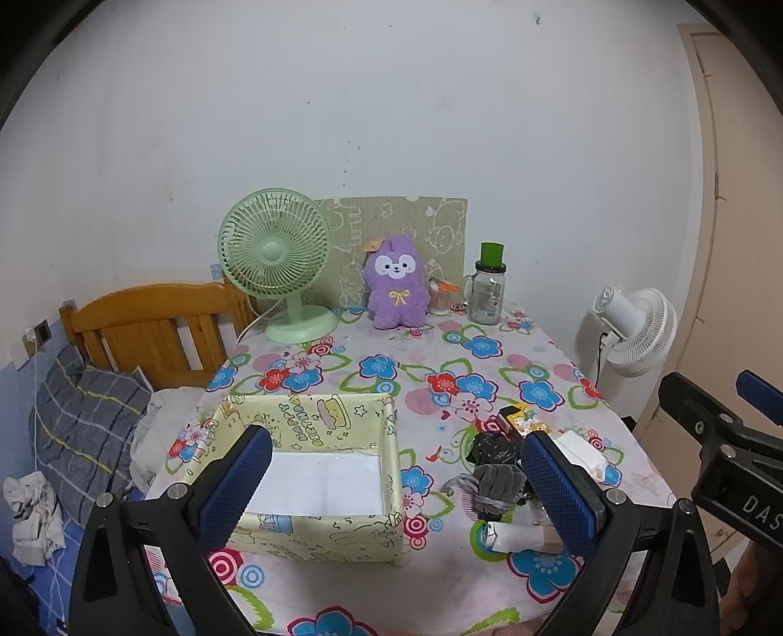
(1) I'm curious how wide the purple plush toy seen at (395,268) is.
A. 20.4 cm
B. 12.4 cm
Solution: B. 12.4 cm
(2) Which is further off, the purple plush toy seen at (395,268) or the green fan seen at (273,239)?
A. the purple plush toy
B. the green fan
Solution: A. the purple plush toy
(3) distance camera the white fan seen at (640,319)
A. 34.1 cm
B. 65.5 cm
Solution: B. 65.5 cm
